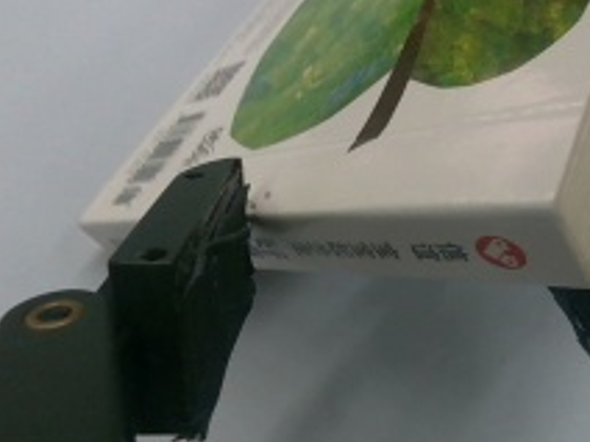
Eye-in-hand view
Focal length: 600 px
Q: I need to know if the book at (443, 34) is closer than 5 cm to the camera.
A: no
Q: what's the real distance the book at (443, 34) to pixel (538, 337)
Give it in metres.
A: about 0.087 m
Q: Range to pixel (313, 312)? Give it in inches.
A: about 6.2 in
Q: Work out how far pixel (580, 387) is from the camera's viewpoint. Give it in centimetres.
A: about 14.2 cm
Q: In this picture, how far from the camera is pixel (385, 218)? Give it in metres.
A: about 0.084 m
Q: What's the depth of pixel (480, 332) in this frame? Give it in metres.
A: about 0.151 m
